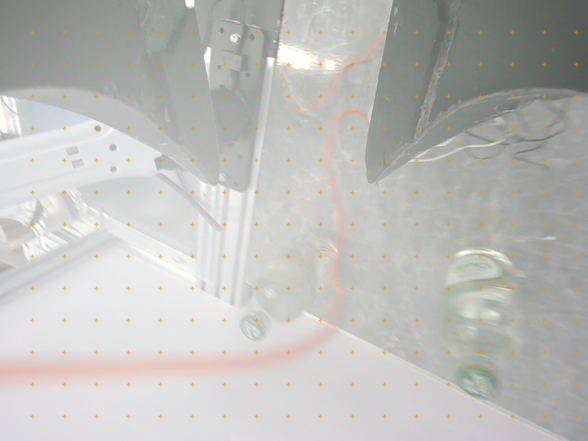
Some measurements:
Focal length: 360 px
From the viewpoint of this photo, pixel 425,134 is 3.7 inches away.
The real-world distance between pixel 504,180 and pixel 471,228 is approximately 2.3 inches.
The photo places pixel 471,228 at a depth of 14.9 inches.
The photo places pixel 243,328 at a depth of 13.5 inches.
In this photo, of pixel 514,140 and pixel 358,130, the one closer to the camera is pixel 514,140.
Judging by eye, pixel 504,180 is 13.6 inches from the camera.
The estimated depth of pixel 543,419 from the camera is 16.9 inches.
